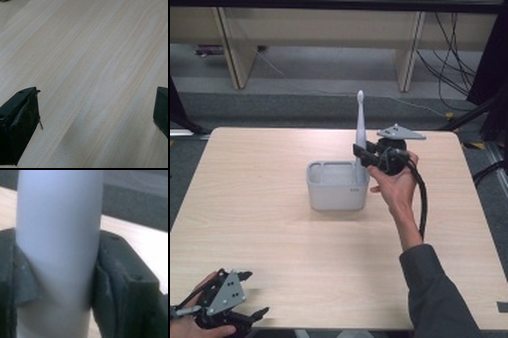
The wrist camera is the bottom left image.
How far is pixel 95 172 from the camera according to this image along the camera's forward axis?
0.085 metres

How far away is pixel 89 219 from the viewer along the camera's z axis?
87 millimetres

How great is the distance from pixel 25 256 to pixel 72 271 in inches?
0.55

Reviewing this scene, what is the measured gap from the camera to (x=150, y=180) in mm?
1751

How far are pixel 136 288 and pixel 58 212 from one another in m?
0.027

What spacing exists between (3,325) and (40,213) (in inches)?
1.20

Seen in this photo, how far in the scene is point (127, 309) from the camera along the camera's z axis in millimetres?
78

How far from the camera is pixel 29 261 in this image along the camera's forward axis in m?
0.088

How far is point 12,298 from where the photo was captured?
0.075 m

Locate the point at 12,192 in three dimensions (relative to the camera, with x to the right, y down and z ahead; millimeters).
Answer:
(-110, -95, 467)

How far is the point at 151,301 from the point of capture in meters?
0.078

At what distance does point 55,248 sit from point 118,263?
0.056 feet

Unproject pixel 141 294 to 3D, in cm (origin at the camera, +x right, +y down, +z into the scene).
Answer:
(1.3, 0.9, 7.7)

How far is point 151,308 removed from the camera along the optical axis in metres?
0.078

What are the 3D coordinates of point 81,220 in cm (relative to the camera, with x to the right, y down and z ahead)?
(-0.1, -0.9, 8.5)

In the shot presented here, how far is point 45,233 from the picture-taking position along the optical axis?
0.084 metres
